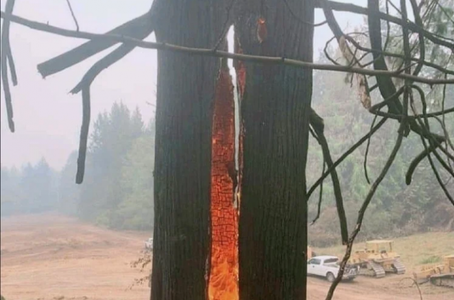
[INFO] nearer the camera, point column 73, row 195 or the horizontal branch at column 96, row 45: The horizontal branch at column 96, row 45
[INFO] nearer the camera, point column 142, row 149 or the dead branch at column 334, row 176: The dead branch at column 334, row 176
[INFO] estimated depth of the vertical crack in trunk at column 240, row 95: 13.5 ft
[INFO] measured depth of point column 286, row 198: 13.3 ft
